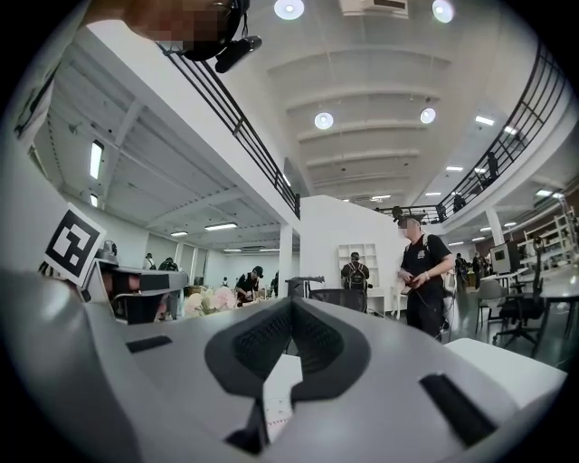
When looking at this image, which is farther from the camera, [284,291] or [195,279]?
[195,279]

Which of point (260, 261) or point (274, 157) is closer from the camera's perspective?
point (274, 157)

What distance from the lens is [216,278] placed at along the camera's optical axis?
6.737 meters

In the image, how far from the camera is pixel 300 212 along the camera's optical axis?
14.961ft

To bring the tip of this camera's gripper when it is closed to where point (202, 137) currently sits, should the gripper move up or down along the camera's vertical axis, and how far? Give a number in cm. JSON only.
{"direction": "up", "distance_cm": 108.0}

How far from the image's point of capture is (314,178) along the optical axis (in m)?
7.320

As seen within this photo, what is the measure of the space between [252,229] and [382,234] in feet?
13.197

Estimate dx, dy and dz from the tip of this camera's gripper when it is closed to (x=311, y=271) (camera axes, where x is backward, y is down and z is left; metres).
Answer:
(-3.674, 1.115, -0.565)

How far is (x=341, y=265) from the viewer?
3.474 m

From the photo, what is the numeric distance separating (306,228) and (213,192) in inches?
110.20

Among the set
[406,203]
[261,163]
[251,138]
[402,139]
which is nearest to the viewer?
[251,138]

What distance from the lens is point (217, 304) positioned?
0.386m

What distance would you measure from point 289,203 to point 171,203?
340.7 centimetres

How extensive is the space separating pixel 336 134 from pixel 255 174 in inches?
187.62

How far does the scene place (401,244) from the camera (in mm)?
3196

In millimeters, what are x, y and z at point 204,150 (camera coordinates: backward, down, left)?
(-1325, -957, 1037)

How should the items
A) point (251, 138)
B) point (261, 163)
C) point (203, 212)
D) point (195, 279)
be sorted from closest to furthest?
point (251, 138) → point (261, 163) → point (203, 212) → point (195, 279)

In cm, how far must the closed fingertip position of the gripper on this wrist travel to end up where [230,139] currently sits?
217.2

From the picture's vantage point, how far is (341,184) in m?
7.628

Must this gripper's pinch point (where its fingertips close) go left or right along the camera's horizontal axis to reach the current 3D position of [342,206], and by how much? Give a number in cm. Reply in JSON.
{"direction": "right", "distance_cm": 158.2}

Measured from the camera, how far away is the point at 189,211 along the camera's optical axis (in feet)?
9.546

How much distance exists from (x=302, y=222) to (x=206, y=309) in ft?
13.589

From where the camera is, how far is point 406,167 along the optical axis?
18.675ft

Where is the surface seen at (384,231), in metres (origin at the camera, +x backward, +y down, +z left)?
(-3.447, 0.005, -2.636)

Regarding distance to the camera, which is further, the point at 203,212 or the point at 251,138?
the point at 203,212

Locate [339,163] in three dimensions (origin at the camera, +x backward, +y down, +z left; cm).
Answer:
(-617.9, -336.4, -236.4)

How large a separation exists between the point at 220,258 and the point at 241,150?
6.897 metres
